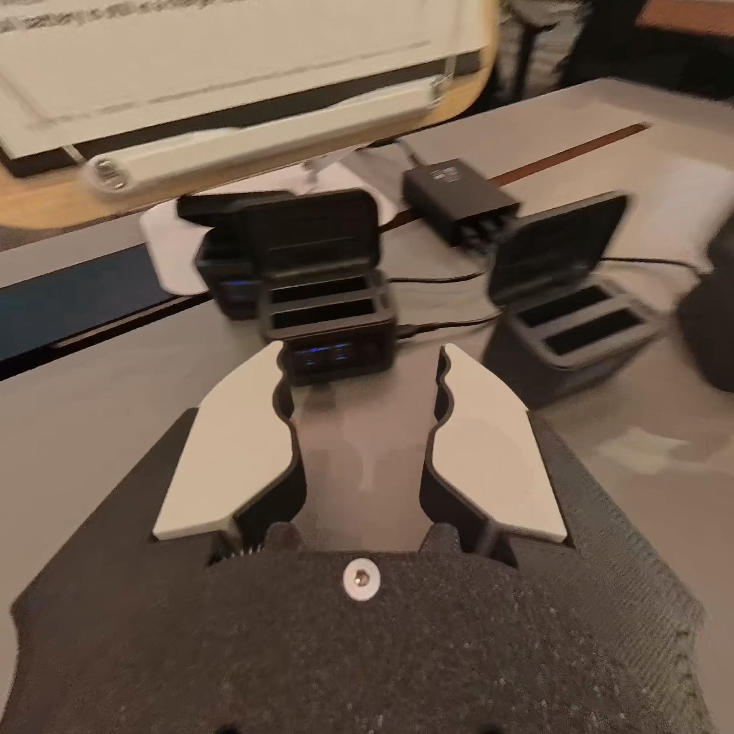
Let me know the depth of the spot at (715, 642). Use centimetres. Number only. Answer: 12.2
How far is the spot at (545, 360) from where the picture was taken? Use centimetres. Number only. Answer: 14.4
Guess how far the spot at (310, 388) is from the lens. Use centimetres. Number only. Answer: 19.7
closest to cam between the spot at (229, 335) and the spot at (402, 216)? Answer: spot at (229, 335)
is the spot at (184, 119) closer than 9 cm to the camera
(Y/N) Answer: N.
